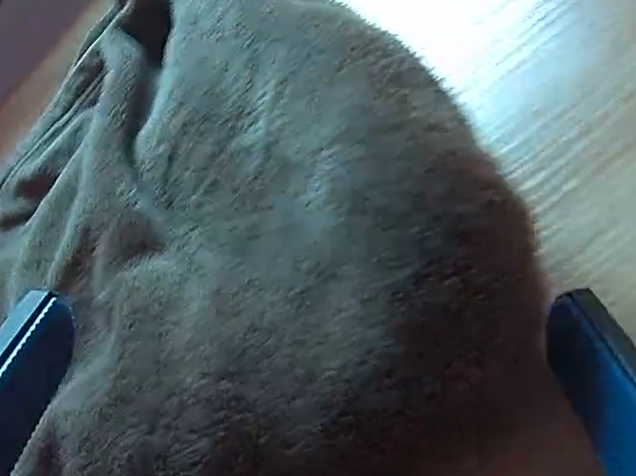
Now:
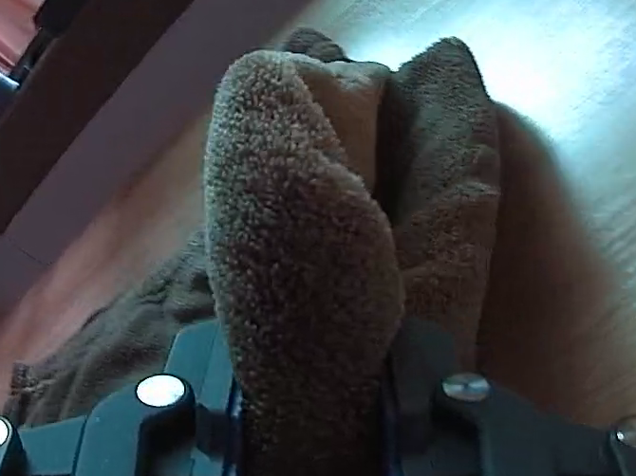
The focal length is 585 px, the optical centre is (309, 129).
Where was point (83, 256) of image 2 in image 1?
out of view
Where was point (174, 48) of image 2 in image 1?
out of view
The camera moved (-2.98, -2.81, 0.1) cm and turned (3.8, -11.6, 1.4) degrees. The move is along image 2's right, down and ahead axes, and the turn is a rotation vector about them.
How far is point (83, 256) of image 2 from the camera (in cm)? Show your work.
Match in image 1: out of view, so can't triangulate
Estimated depth: about 62.1 cm
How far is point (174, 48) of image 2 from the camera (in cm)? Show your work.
Match in image 1: out of view, so can't triangulate
Estimated depth: about 72.9 cm
